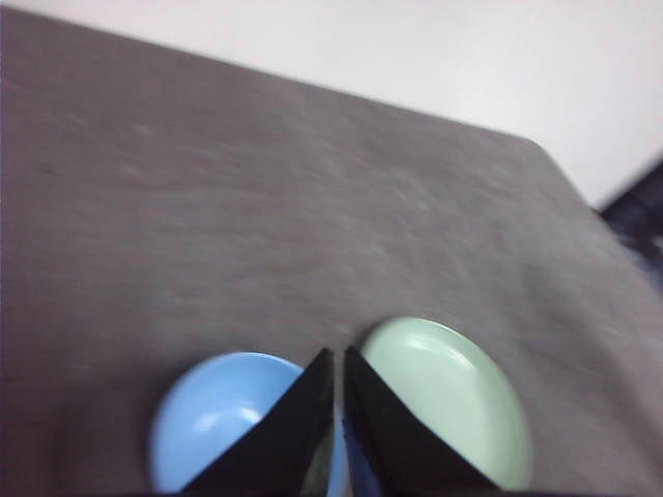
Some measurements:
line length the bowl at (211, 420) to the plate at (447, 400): 0.26 m
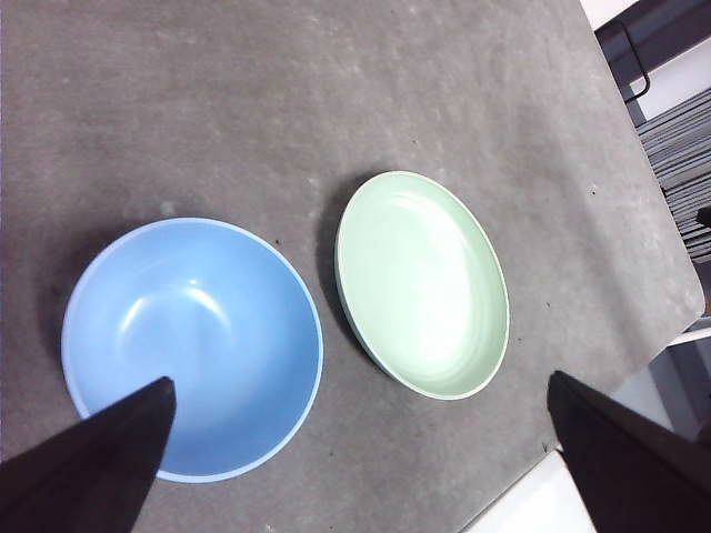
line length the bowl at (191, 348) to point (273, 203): 0.13 m
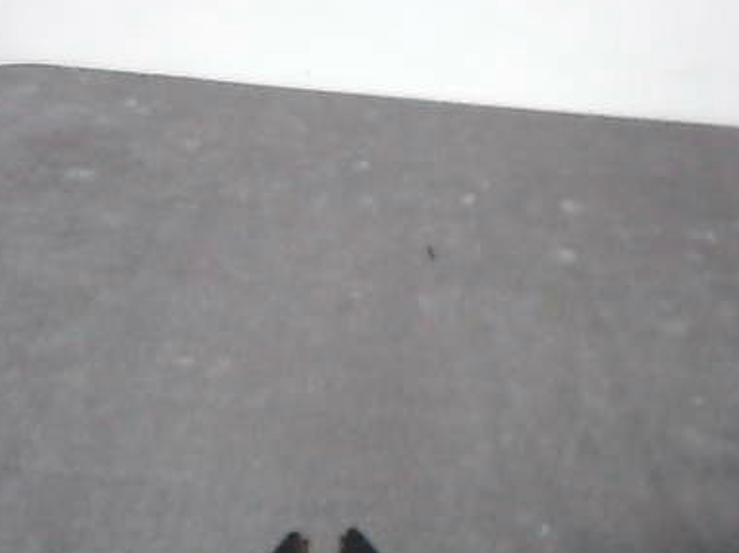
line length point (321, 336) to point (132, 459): 0.11 m
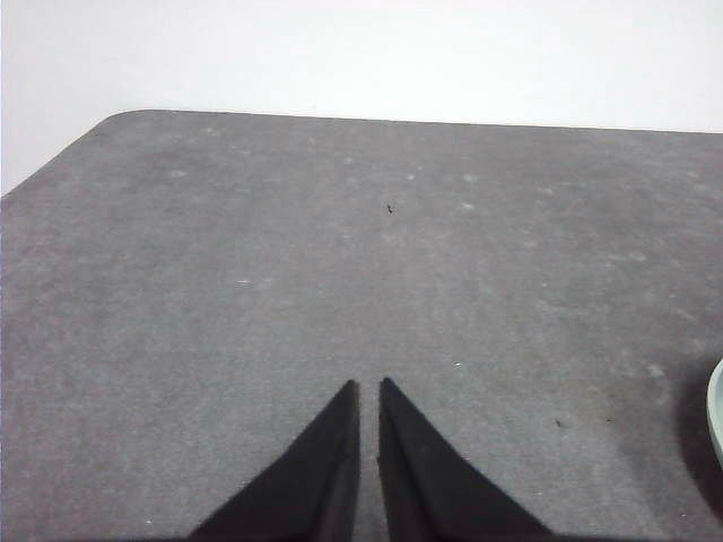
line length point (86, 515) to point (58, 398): 0.08 m
